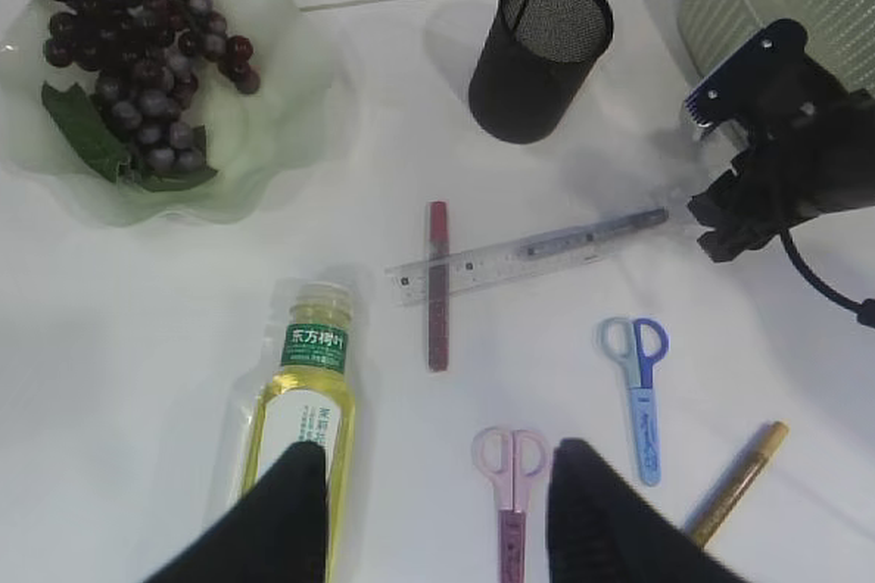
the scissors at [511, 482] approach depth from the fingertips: 31.8 cm
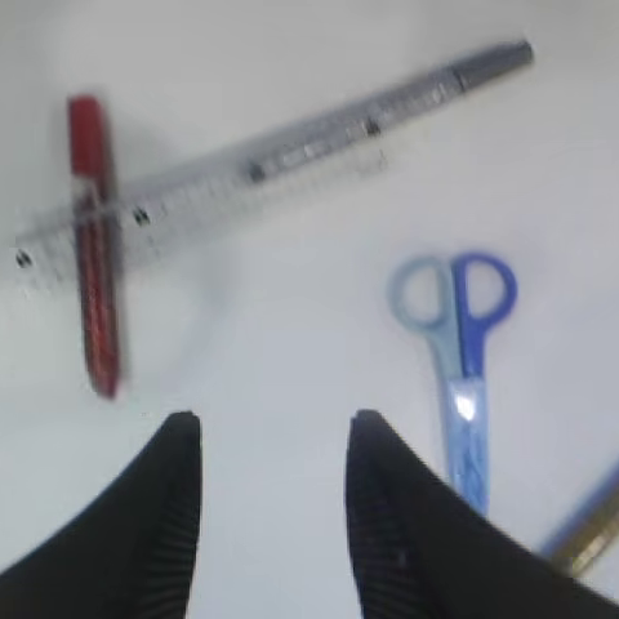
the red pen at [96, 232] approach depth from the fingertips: 15.2 cm
